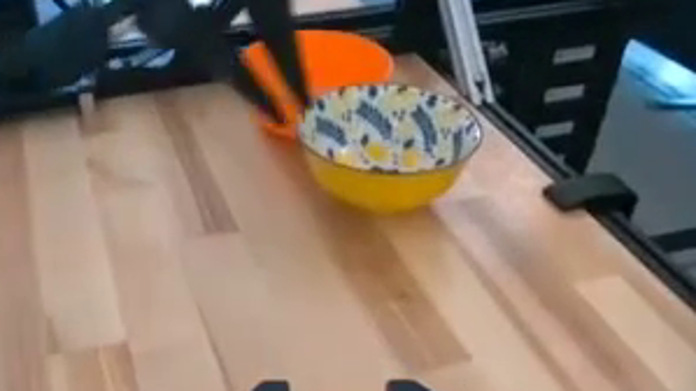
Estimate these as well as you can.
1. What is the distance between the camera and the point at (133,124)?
It's roughly 60 centimetres from the lens.
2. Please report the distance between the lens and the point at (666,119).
Around 245 centimetres.
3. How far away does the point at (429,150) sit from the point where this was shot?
Maybe 54 centimetres.
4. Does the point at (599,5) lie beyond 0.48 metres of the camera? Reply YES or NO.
YES.
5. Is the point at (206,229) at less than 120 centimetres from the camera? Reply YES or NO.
YES.
